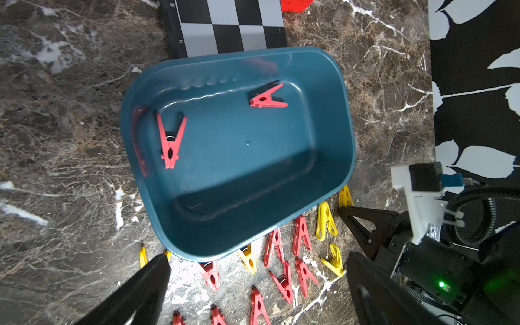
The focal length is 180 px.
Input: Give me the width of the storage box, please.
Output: 164 mm
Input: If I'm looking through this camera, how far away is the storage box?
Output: 239 mm
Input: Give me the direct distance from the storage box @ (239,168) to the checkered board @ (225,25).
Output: 155 mm
